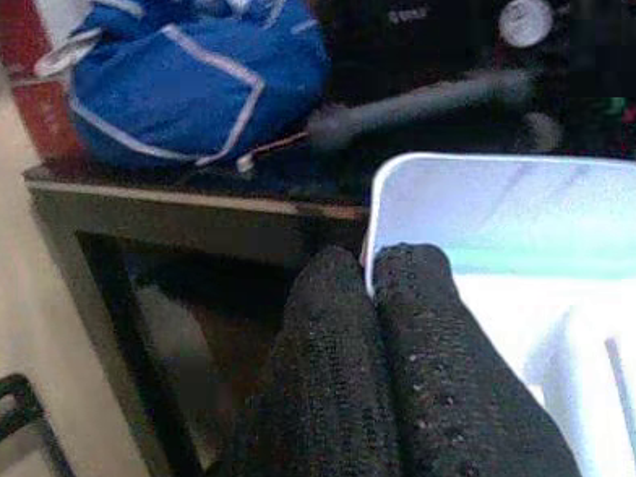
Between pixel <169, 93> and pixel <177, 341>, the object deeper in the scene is pixel <177, 341>.
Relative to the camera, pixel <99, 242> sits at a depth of 801 millimetres.
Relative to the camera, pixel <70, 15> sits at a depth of 728 millimetres.
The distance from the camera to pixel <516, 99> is 558 millimetres.
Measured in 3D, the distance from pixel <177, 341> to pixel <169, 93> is 419 millimetres.
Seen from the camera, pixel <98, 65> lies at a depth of 645 millimetres.
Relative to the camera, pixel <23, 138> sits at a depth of 837 millimetres.
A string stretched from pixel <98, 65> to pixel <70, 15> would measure 129 millimetres.
